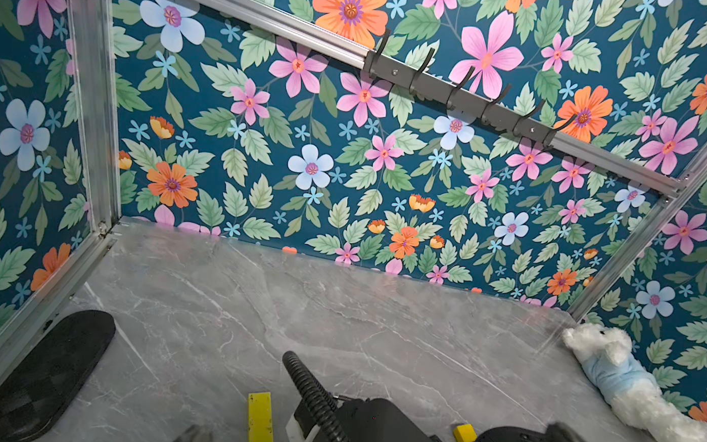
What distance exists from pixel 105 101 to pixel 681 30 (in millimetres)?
993

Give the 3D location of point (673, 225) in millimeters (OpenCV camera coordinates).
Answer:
(770, 9, 748)

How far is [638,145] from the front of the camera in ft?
2.284

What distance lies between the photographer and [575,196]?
2.471 ft

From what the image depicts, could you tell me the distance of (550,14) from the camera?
569mm

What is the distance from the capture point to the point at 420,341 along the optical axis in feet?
2.121

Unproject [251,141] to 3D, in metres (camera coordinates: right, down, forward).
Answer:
(-0.183, -0.134, 0.655)

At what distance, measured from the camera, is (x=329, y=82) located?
0.612m

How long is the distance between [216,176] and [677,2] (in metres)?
0.875

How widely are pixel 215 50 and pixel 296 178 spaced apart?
23.2 centimetres

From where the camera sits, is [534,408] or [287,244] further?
[287,244]

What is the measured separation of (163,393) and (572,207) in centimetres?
86.0

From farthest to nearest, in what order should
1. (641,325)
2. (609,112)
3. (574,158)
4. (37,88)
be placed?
(641,325) → (574,158) → (609,112) → (37,88)

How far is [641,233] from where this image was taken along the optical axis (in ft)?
2.607

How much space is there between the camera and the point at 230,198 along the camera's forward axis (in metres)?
0.706

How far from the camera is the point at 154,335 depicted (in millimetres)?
502

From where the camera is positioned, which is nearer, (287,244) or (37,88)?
(37,88)

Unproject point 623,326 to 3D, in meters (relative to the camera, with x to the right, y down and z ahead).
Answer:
(0.707, 0.259, 0.807)

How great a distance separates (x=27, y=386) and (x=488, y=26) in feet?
2.488

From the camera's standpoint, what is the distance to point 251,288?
0.631m

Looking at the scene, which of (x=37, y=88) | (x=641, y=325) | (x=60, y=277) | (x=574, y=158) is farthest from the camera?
(x=641, y=325)

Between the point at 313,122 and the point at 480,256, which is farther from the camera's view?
the point at 480,256

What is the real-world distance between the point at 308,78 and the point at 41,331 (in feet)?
1.708
